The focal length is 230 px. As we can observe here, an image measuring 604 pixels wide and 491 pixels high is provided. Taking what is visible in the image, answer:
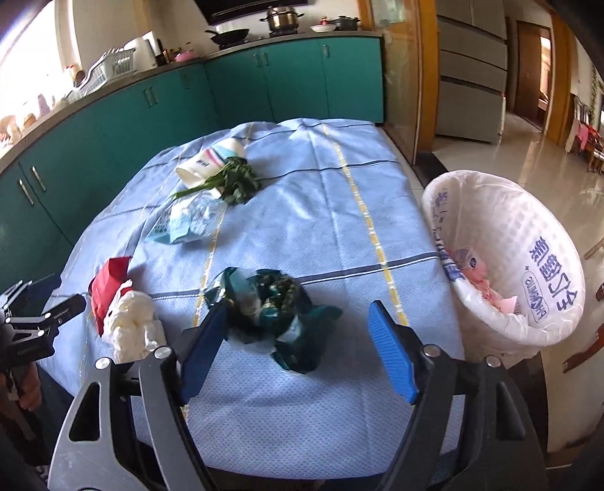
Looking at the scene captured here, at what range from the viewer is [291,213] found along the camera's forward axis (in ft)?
0.789

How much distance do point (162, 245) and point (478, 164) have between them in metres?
1.737

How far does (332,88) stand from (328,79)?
71mm

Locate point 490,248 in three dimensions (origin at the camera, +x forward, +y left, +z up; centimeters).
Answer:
(31.9, -35.1, -0.6)

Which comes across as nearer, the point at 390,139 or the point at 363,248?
the point at 363,248

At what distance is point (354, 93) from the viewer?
1.393 m

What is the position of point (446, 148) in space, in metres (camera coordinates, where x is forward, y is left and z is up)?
(1.292, -1.037, 0.676)

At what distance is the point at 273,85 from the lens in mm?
1375

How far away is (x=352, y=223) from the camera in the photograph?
219 millimetres

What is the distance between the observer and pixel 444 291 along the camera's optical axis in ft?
0.515

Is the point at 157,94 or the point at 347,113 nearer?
the point at 157,94

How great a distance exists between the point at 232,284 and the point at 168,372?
7.0 centimetres

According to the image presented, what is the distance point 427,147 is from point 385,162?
1256mm

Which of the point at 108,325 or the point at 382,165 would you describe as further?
the point at 382,165

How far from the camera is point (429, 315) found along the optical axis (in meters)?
0.146

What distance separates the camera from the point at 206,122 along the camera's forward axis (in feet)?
4.451

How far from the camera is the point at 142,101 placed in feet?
2.392

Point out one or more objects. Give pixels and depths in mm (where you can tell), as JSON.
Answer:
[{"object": "green wrapper", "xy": [281, 306], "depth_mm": 123}, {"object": "steel pot", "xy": [282, 17]}, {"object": "black frying pan", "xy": [226, 36]}, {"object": "grey panelled cupboard", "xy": [471, 71]}, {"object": "glossy pale tiled floor", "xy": [529, 150]}]
